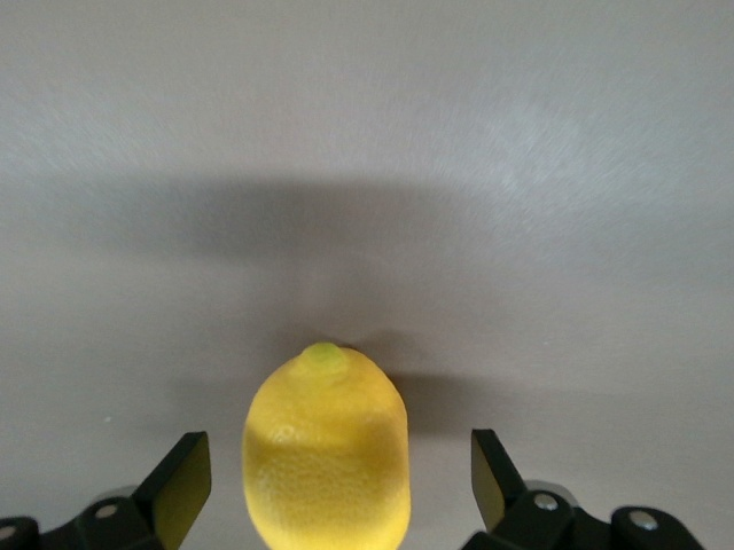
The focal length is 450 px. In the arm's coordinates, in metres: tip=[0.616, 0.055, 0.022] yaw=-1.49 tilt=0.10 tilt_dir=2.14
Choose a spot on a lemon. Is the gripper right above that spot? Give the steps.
Lemon: at (325, 441)
Spot straight below the gripper: (340, 438)
Error right in the picture ≈ -0.001 m
Error up in the picture ≈ 0.011 m
Picture right, in the arm's axes = (cos(yaw), sin(yaw)) = (cos(-1.49), sin(-1.49)) = (0.081, -0.997)
Picture up, in the arm's axes = (-sin(yaw), cos(yaw)) = (0.997, 0.081)
Move = error right · picture right + error up · picture up = -0.001 · (0.081, -0.997) + 0.011 · (0.997, 0.081) = (0.011, 0.002) m
Goal = tip + move = (0.616, 0.055) + (0.011, 0.002) = (0.627, 0.057) m
Distance to move = √(0.011² + 0.002²) = 0.011 m
Lined up (within 0.02 m)? 0.011 < 0.02, so yes
